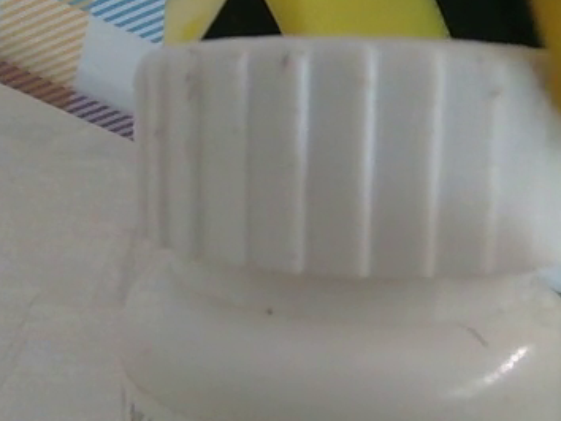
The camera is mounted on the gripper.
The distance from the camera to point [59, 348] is 15.9 in.
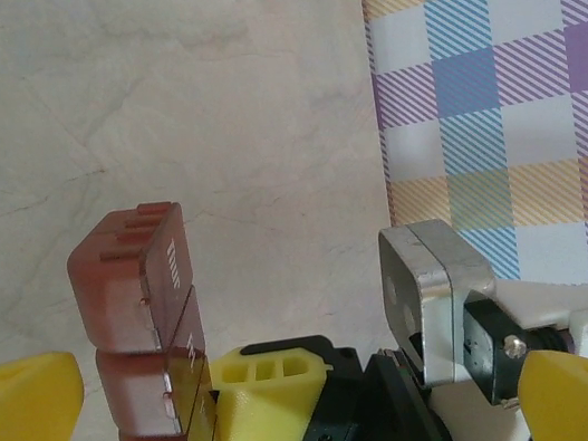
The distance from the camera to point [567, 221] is 23.8 in.
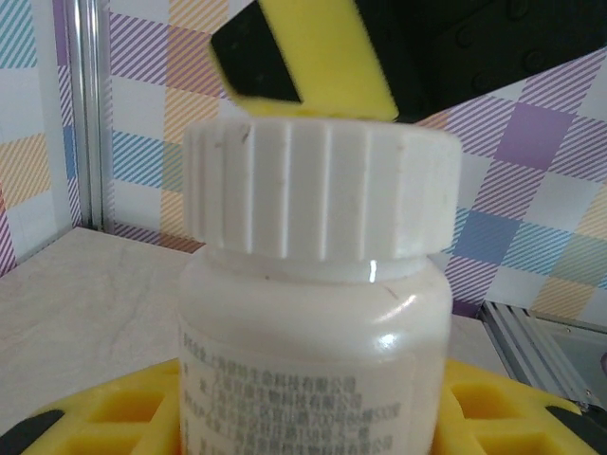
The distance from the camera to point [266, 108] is 3.6 in.
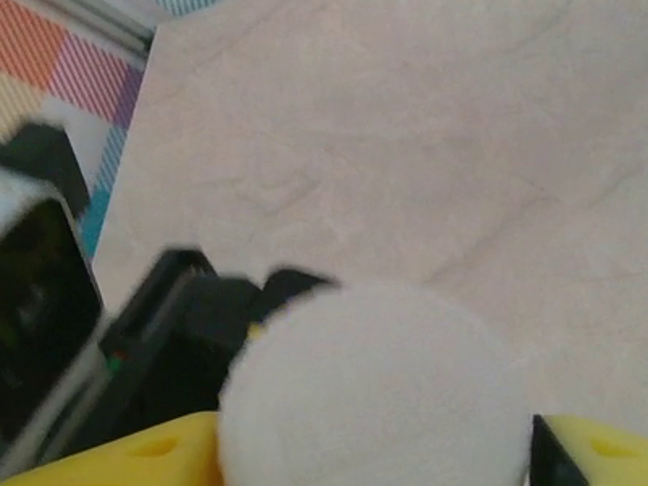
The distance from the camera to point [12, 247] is 3.7 in.
